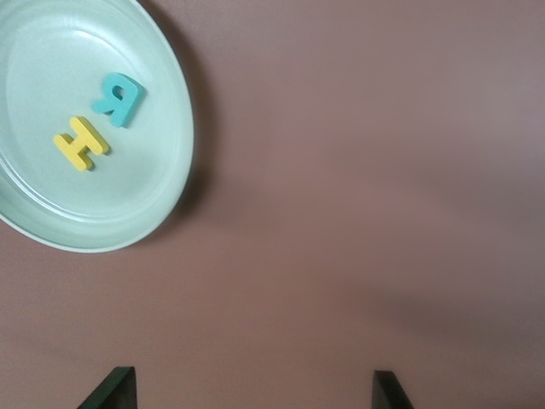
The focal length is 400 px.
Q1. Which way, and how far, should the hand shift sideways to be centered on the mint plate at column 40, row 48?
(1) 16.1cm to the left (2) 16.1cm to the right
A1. (1) 16.1cm to the left

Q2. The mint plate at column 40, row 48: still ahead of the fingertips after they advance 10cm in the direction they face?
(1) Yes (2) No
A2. (1) Yes

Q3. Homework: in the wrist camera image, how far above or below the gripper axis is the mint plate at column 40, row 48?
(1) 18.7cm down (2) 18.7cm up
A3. (2) 18.7cm up

